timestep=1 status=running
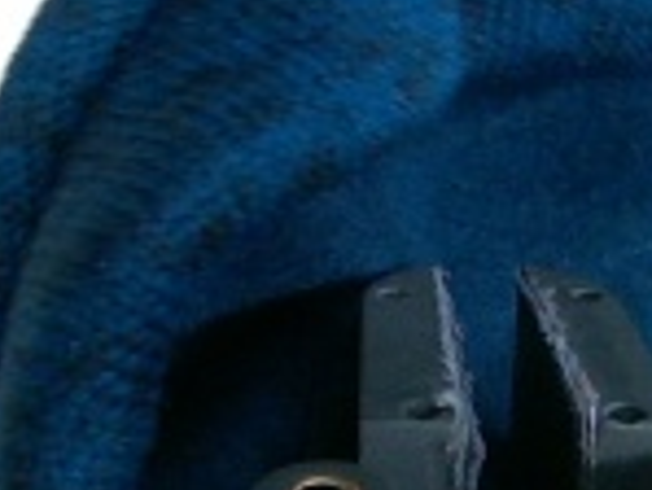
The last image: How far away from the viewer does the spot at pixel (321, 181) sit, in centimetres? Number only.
10
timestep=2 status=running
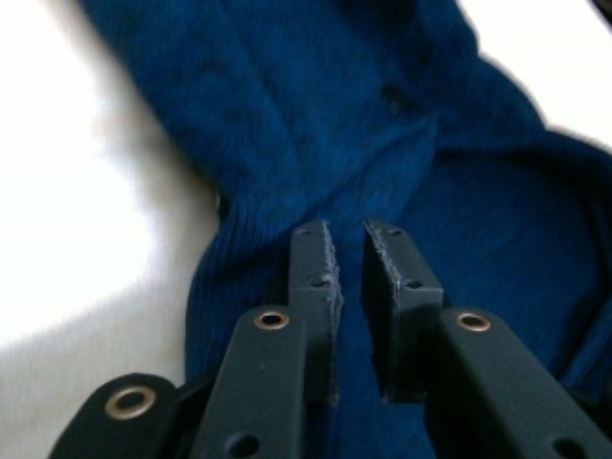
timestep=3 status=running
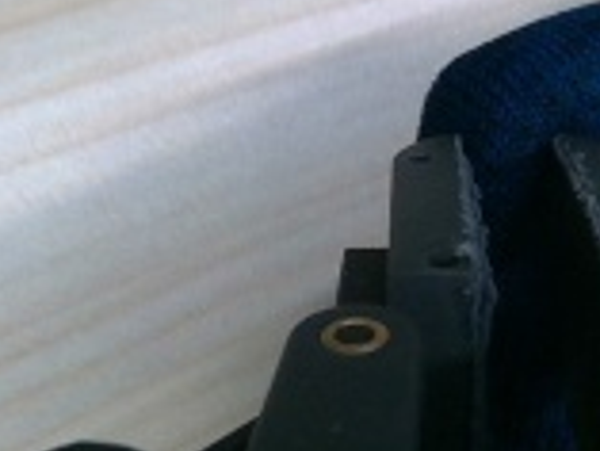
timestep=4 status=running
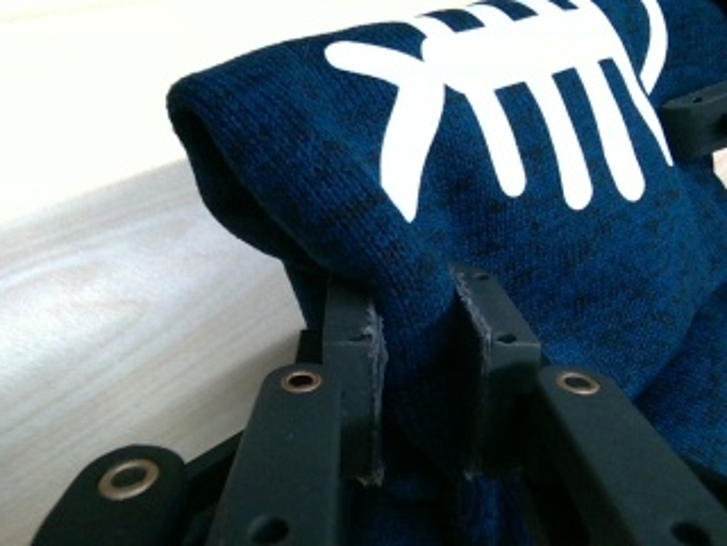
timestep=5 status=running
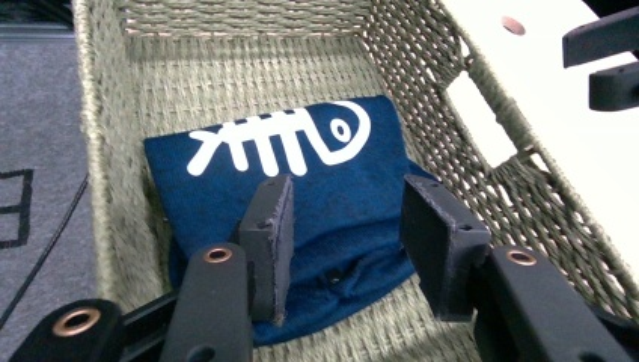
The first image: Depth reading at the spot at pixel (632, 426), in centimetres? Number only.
7
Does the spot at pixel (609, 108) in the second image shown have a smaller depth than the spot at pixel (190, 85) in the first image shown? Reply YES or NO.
NO
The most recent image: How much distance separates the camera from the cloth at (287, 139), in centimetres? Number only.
24
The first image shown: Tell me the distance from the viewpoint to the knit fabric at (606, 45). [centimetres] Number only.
13
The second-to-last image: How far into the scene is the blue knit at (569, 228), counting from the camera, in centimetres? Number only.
13
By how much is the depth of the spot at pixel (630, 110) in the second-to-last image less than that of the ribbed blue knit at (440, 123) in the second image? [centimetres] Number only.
3
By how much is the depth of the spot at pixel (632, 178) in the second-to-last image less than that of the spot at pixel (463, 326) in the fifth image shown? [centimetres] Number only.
11
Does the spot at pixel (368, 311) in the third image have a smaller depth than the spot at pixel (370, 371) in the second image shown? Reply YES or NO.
YES
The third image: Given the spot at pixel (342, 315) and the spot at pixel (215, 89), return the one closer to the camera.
spot at pixel (342, 315)
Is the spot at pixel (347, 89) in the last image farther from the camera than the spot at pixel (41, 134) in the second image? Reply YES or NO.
YES
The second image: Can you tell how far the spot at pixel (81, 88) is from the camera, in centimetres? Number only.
12
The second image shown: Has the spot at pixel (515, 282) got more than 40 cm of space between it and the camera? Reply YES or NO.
NO
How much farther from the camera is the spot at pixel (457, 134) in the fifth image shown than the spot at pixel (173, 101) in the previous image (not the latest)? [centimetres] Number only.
20
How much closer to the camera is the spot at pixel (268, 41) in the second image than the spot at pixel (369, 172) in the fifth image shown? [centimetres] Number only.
10
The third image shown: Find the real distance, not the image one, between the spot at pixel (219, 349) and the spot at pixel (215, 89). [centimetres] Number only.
5
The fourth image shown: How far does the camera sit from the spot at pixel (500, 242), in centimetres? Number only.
12
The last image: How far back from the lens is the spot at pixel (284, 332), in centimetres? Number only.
19
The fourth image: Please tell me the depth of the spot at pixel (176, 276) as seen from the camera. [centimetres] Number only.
19
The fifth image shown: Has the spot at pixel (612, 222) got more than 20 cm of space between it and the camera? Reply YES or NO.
YES
